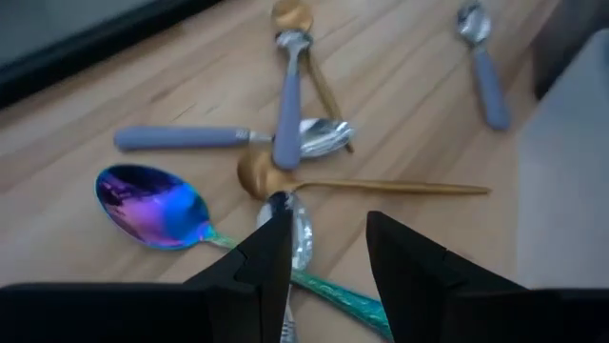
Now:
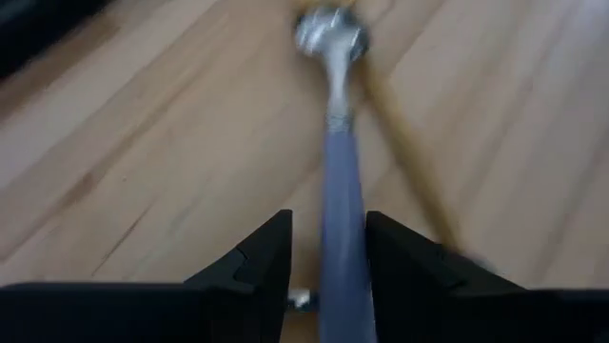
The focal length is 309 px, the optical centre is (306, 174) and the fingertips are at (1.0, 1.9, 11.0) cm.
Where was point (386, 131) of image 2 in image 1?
[316, 86]
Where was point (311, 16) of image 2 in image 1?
[285, 33]
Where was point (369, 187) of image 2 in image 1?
[305, 104]
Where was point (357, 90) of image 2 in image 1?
[304, 66]
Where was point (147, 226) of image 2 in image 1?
[194, 110]
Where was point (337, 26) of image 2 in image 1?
[298, 38]
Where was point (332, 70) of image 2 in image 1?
[291, 54]
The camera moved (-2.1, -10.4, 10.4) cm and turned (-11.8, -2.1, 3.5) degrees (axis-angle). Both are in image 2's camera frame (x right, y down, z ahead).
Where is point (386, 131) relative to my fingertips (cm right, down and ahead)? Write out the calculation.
Match in image 1: (316, 86)
Lens distortion: small
Without the rotation = (316, 86) rotated by (11.8, 2.1, -3.5) degrees = (321, 11)
Parallax in y = 11 - 131 = -120 px
Pixels from centre = 11 - 174 = -163 px
Depth = (focal length · move down - pixels from centre · move ahead) / parallax = (309 · (-10.4) - (-163) · 10.4) / (-120) = (-3213.6 - (-1695.2)) / (-120) = -1518.4 / (-120) = 12.7 cm
Right of the camera = (x - centre x) · depth / focal length = (386 - 306) · 12.7 / 309 = 3.3 cm
Down from the camera = (y - centre y) · depth / focal length = (131 - 174) · 12.7 / 309 = -1.8 cm
Offset = (right, down, depth) - fingertips = (3.3, -1.8, 12.7) - (1.0, 1.9, 11.0) = (2.3, -3.7, 1.7) cm
Between the fingers? no
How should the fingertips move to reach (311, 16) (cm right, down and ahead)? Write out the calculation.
Match in image 1: (285, 33)
Lens distortion: small
Without the rotation = (285, 33) rotated by (11.8, 2.1, -3.5) degrees = (283, -51)
Parallax in y = -51 - 16 = -67 px
Pixels from centre = -51 - 174 = -225 px
Depth = (focal length · move down - pixels from centre · move ahead) / parallax = (309 · (-10.4) - (-225) · 10.4) / (-67) = (-3213.6 - (-2340)) / (-67) = -873.6 / (-67) = 13.0 cm
Right of the camera = (x - centre x) · depth / focal length = (311 - 306) · 13.0 / 309 = 0.2 cm
Down from the camera = (y - centre y) · depth / focal length = (16 - 174) · 13.0 / 309 = -6.6 cm
Offset = (right, down, depth) - fingertips = (0.2, -6.6, 13.0) - (1.0, 1.9, 11.0) = (-0.8, -8.5, 2.0) cm
Between the fingers? no
